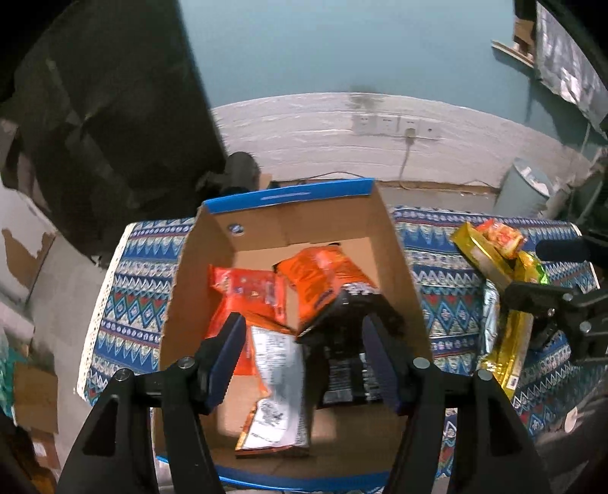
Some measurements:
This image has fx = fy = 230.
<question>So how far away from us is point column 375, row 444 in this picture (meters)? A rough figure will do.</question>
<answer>0.19</answer>
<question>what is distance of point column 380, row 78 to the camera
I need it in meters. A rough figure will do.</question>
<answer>0.56</answer>
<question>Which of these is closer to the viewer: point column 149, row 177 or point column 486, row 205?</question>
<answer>point column 149, row 177</answer>
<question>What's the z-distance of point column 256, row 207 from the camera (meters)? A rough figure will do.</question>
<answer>0.29</answer>
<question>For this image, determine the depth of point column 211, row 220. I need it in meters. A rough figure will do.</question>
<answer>0.30</answer>
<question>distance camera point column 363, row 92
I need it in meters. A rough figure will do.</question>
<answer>0.62</answer>
